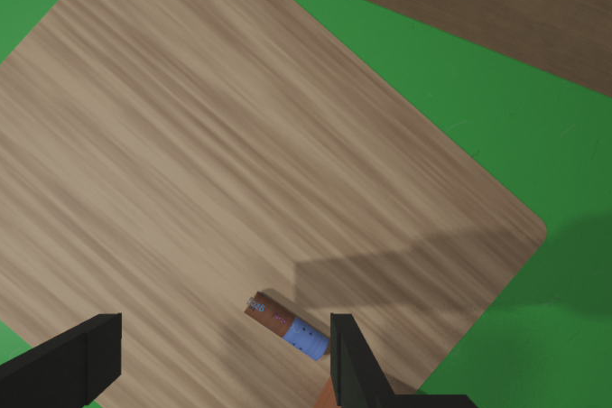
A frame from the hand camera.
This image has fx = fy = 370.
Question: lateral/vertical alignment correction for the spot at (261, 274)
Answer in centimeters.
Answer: right by 1, then up by 1

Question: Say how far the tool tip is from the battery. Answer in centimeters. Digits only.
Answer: 7

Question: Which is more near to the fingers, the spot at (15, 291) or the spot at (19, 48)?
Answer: spot at (15, 291)

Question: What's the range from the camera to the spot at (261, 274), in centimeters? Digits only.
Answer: 22

